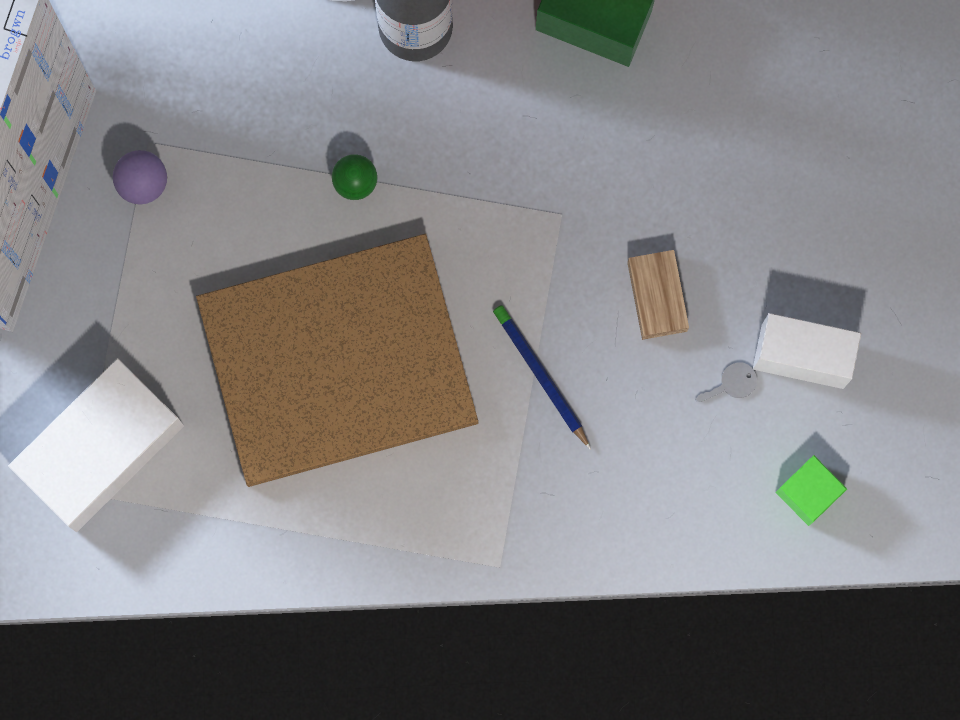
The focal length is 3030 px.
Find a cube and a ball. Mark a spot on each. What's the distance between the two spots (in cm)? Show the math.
Cube: pixel (811, 490), depth: about 234.2 cm
Ball: pixel (354, 177), depth: about 237.7 cm
Difference across the image: about 43.1 cm
Depth difference = 237.7 - 234.2 = 3.5 cm
Straight-line distance = sqrt(difference across the image^2 + depth difference^2) = sqrt(43.1^2 + 3.5^2) = 43.2 cm
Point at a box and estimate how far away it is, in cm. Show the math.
Position in the image: (96, 445)
Opposite edges: (41, 499), (150, 392)
Size in the image = sqrt((150 - 41)^2 + (499 - 392)^2) = 153 px
Physical size: about 11.7 cm
Depth = focal length * physical size / size in the image = 3030 * 11.7 / 153 = 231.7 cm
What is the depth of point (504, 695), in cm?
324.8
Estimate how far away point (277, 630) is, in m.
3.26
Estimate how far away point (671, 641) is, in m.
3.26
